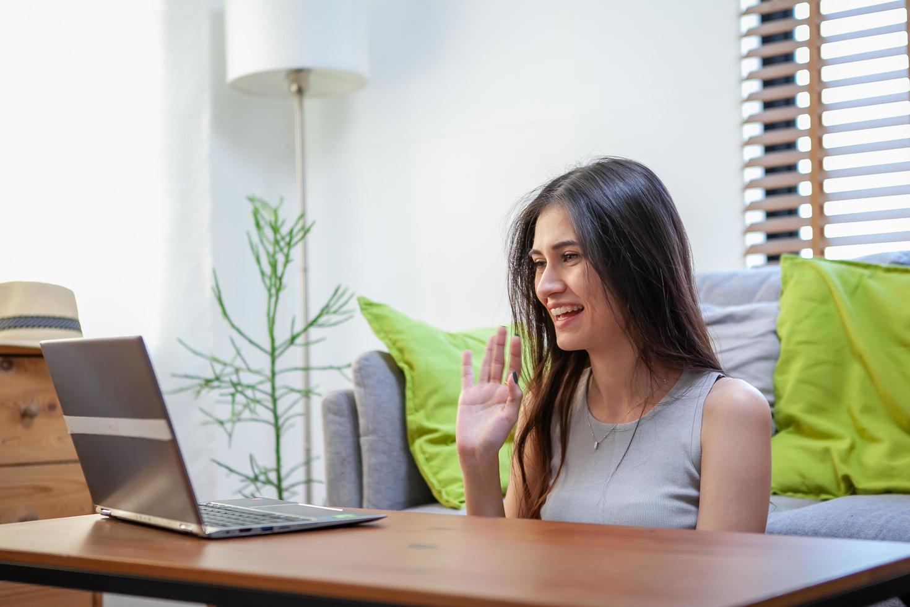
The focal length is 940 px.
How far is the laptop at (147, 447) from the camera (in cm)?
102.3
